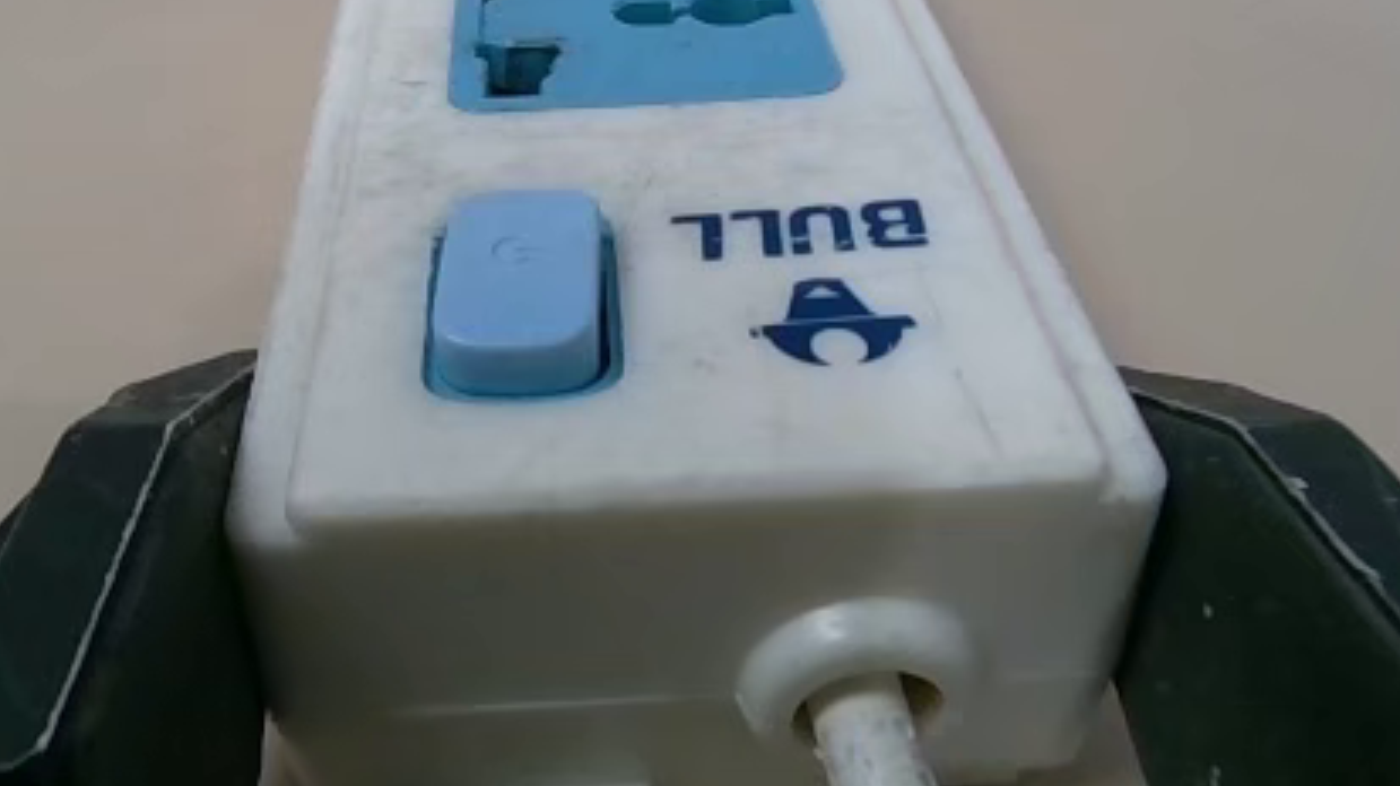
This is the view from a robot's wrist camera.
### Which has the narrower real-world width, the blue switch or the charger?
blue switch

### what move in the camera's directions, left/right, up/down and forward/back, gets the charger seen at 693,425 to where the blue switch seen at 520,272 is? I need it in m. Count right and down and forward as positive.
-0.010, -0.009, 0.006

